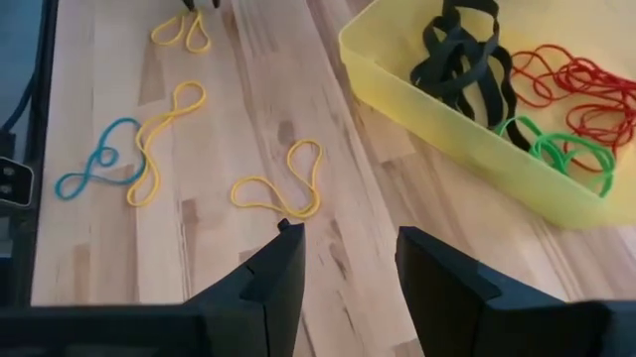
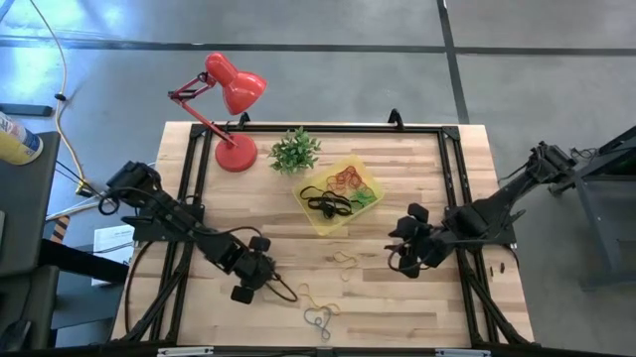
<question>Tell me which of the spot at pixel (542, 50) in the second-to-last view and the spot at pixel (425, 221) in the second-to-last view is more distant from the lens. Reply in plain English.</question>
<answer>It would be the spot at pixel (542, 50) in the second-to-last view.</answer>
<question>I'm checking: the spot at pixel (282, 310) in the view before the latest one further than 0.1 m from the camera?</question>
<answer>no</answer>
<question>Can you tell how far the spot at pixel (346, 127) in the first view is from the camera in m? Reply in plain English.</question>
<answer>Its depth is about 0.32 m.</answer>
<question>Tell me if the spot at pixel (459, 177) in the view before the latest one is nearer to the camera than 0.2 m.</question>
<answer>no</answer>
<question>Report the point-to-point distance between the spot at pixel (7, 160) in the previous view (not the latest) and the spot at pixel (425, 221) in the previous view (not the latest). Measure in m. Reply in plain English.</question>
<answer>0.38 m or so.</answer>
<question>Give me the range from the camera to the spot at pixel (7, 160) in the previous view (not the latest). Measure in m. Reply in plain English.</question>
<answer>0.29 m from the camera.</answer>
